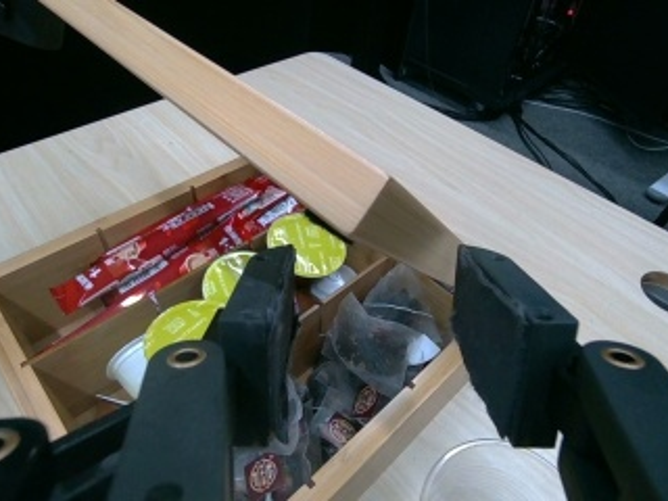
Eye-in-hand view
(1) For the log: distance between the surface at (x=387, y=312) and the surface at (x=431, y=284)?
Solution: 3.6 cm
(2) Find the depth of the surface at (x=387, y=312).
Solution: 27.3 cm
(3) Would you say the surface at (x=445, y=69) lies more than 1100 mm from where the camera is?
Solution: yep
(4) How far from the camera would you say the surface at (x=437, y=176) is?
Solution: 48.5 cm
